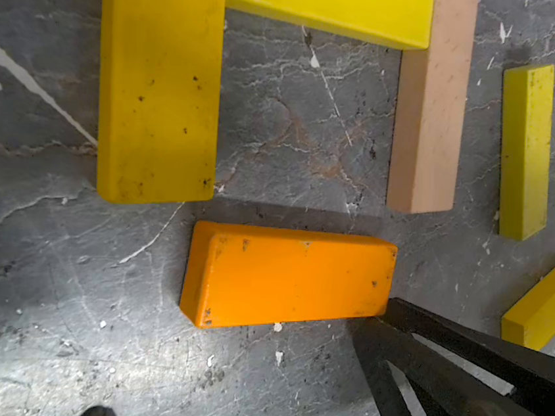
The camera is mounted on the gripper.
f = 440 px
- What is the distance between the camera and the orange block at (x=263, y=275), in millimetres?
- 142mm
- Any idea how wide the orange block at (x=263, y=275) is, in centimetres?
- 2.9cm
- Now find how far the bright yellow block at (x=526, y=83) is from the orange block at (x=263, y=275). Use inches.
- 6.8in
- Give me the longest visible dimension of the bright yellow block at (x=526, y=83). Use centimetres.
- 8.7cm
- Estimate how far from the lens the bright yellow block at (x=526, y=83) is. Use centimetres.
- 22.5cm
